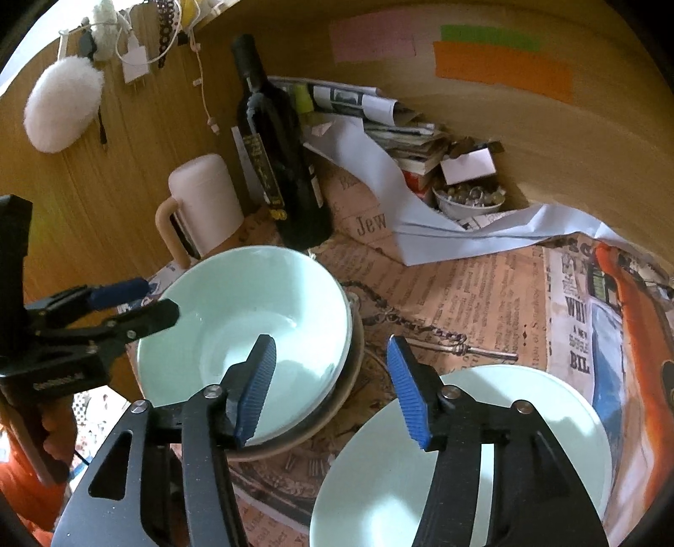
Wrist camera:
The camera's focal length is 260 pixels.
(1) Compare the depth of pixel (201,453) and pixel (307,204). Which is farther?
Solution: From the camera's viewpoint, the farther of pixel (201,453) and pixel (307,204) is pixel (307,204).
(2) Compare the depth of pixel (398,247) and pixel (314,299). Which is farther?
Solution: From the camera's viewpoint, the farther of pixel (398,247) and pixel (314,299) is pixel (398,247).
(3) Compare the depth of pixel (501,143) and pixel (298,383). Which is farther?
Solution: From the camera's viewpoint, the farther of pixel (501,143) and pixel (298,383) is pixel (501,143).
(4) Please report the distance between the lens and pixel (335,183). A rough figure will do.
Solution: From the lens, pixel (335,183) is about 31 cm away.
